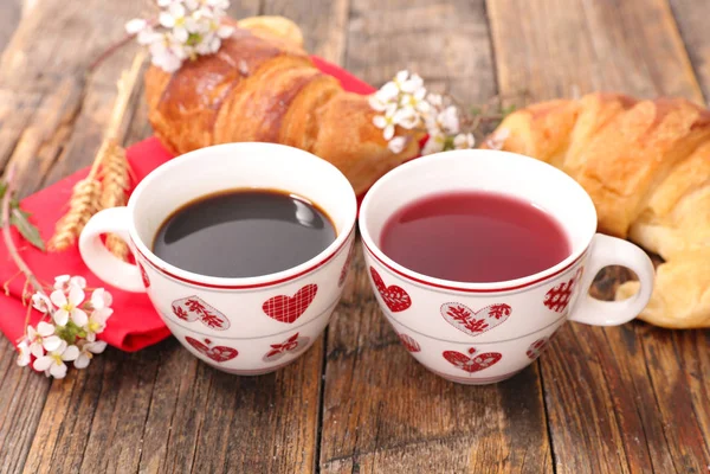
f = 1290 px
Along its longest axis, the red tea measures 2.9 inches.
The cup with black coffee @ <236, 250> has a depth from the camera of 20.6 inches.
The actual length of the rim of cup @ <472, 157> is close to 3.6 inches.
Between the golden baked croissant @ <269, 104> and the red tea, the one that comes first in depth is the red tea.
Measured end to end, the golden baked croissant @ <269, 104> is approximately 5.3 inches.
